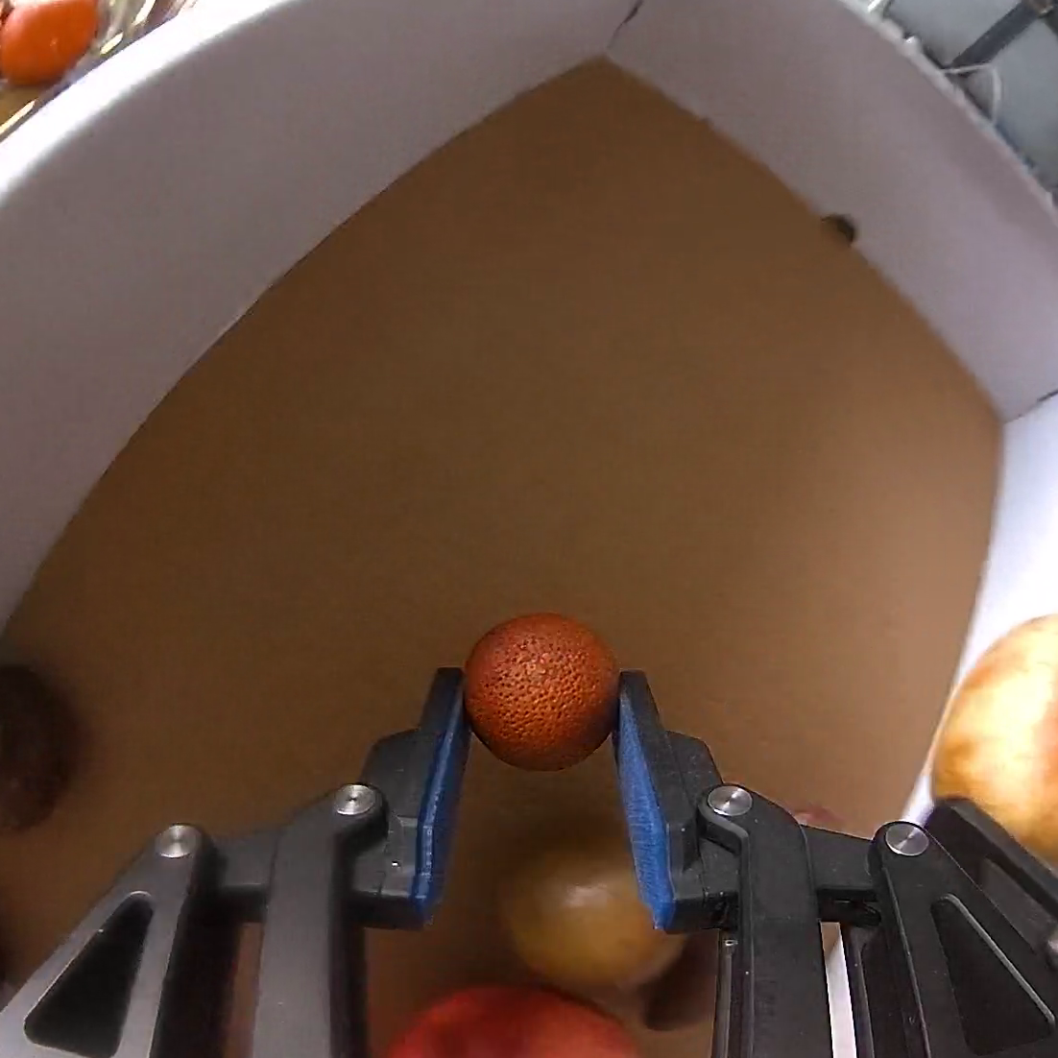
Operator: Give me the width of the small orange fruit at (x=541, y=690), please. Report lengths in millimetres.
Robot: 30
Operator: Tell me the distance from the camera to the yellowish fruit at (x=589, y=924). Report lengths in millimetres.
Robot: 107
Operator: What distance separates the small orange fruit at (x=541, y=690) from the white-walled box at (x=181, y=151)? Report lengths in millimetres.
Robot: 124
